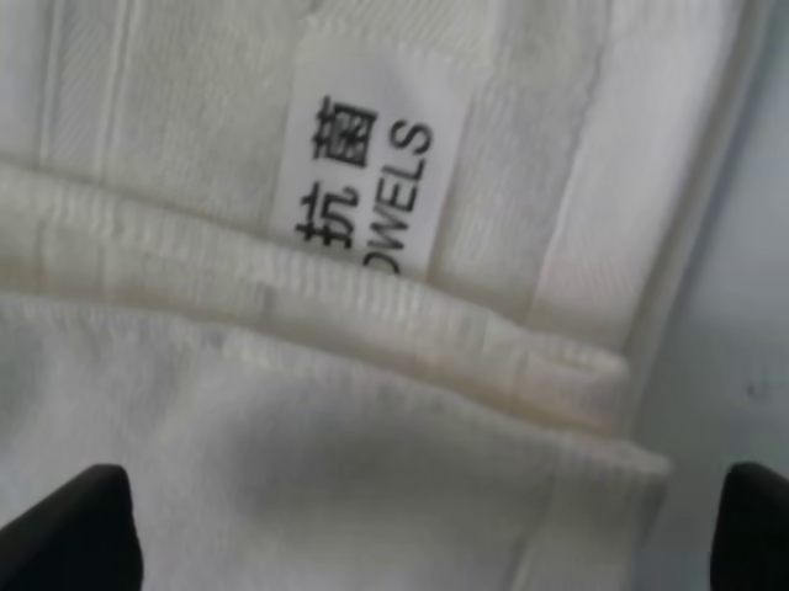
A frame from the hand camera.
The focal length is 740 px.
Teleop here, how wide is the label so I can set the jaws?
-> 29mm
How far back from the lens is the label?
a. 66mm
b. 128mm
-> b.
